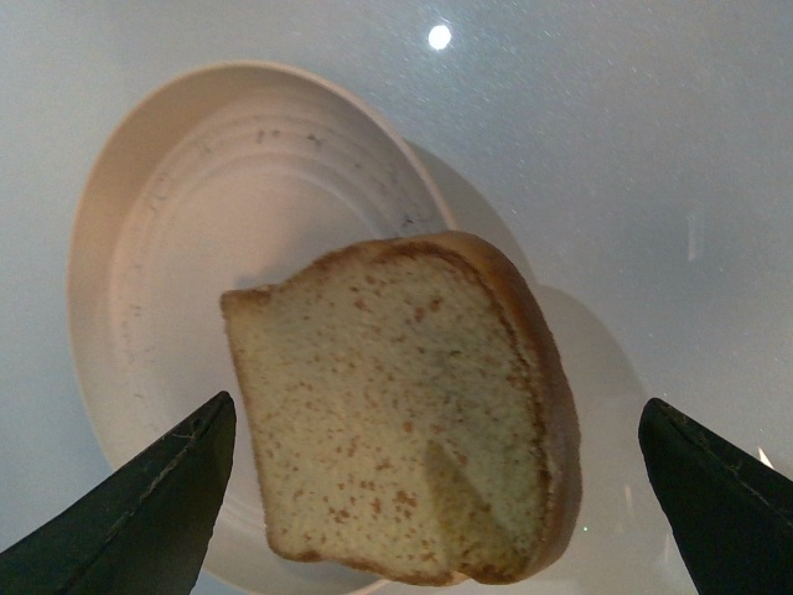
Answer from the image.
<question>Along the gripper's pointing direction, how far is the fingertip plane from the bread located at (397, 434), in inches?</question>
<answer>1.2 in.</answer>
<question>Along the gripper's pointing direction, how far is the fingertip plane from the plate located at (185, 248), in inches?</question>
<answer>5.5 in.</answer>
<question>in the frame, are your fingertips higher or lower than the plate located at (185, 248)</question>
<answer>Lower.</answer>
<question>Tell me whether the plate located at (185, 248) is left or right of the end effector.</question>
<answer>Left.</answer>
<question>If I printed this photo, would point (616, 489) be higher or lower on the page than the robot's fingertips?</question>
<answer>Lower.</answer>
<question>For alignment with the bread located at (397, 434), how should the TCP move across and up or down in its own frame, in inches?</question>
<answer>0.3 in left; 1.5 in down.</answer>
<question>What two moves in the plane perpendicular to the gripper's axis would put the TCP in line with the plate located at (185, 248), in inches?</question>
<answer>4.3 in left; 1.0 in down.</answer>
